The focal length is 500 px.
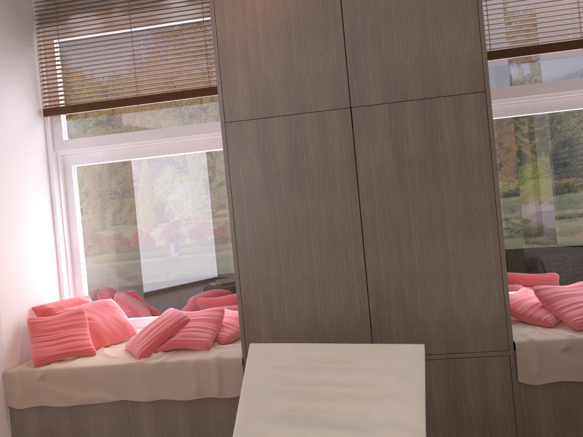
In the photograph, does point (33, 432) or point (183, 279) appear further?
point (183, 279)

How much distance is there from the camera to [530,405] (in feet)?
8.36

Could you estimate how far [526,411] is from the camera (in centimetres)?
255

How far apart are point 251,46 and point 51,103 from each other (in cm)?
170

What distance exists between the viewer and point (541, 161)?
126 inches

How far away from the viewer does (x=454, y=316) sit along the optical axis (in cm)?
259

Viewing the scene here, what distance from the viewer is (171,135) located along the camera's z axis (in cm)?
344

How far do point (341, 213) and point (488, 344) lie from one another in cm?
100

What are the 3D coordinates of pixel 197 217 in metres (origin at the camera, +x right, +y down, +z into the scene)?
(-0.65, -0.01, 3.50)

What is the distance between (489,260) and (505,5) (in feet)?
5.55

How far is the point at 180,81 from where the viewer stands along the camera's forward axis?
3.44m

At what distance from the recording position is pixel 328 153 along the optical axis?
2660 mm

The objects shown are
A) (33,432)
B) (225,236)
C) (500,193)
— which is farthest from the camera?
(225,236)

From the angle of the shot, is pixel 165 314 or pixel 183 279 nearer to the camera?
pixel 165 314

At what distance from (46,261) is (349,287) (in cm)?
209

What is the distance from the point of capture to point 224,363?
2.73 metres

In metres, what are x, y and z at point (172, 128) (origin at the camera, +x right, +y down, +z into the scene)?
(-0.81, -0.61, 3.43)

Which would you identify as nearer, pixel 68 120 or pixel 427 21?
pixel 427 21

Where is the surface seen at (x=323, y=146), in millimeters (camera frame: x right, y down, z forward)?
(167, -380, 2665)

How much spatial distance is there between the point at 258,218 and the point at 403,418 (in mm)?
1336

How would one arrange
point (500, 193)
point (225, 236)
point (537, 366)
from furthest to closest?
point (225, 236) → point (500, 193) → point (537, 366)

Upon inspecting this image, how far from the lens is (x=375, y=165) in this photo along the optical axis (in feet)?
8.63

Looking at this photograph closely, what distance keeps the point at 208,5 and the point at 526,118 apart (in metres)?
2.21
